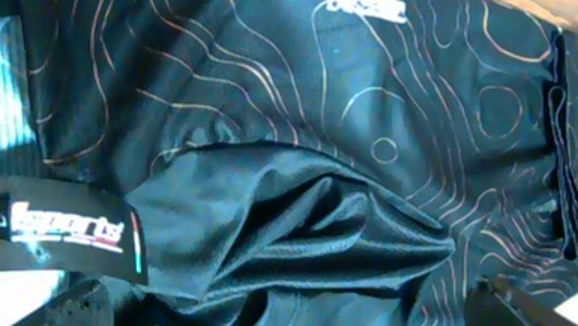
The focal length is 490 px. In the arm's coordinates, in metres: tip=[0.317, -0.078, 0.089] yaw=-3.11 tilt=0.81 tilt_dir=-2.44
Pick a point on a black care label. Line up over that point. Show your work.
Black care label: at (56, 226)
Spot straight below the gripper: (149, 244)
Gap right in the image ≈ -0.025 m
Gap up in the image ≈ 0.007 m
Image right, in the arm's axes = (cos(yaw), sin(yaw)) = (cos(-3.11), sin(-3.11)) = (-1.000, -0.032)
Image up, in the arm's axes = (-sin(yaw), cos(yaw)) = (0.032, -1.000)
Move = gap right * image right + gap up * image up = -0.025 * (-1.000, -0.032) + 0.007 * (0.032, -1.000) = (0.025, -0.006) m
Target = tip + move = (0.317, -0.078) + (0.025, -0.006) = (0.342, -0.084) m
Distance to move = sqrt(0.025^2 + (-0.006)^2) = 0.026 m
Lined up before the move (within 0.02 m)? 0.026 >= 0.02, so no
